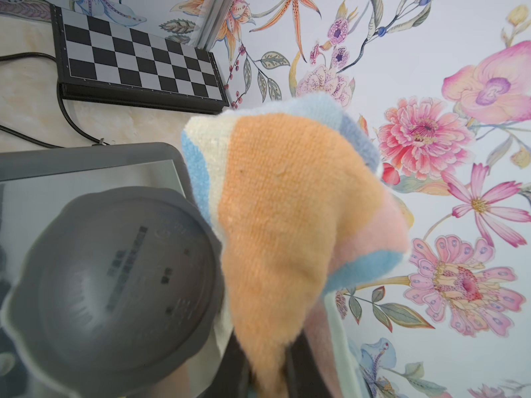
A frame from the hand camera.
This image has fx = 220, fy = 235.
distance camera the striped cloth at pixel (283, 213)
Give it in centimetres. roughly 6.7 cm
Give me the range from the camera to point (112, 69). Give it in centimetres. roughly 40.1 cm
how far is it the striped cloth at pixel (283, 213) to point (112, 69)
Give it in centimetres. roughly 49.7 cm
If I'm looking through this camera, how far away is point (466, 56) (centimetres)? roughly 27.9 cm
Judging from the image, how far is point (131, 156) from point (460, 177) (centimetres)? roughly 40.4 cm
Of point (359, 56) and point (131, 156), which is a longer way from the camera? point (359, 56)
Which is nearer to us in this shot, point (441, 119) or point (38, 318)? point (38, 318)
